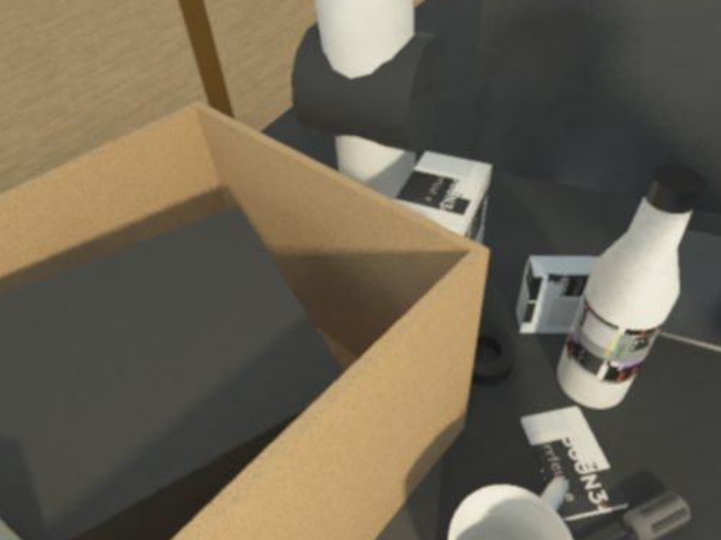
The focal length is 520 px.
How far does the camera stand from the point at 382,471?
1.128ft

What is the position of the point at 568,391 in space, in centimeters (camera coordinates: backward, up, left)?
(-47.5, -11.0, -18.9)

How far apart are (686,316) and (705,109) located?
0.678ft

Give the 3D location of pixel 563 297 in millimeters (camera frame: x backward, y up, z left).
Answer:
(-484, -25, -190)

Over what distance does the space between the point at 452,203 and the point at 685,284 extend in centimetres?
30.6

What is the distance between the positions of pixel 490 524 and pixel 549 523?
0.194 feet

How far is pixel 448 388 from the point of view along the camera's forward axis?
0.371m

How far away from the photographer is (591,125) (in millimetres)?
470

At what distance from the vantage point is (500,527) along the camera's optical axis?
381mm

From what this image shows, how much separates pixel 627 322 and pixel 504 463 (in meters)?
0.156

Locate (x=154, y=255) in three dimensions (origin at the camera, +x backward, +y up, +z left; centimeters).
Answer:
(-36.4, 1.0, 14.4)

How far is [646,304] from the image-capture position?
0.365 m

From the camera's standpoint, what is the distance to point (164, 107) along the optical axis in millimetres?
2391

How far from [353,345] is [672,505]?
0.282 meters

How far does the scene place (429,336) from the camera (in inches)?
11.60

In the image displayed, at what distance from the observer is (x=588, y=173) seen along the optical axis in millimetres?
504

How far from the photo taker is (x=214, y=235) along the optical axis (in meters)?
0.376
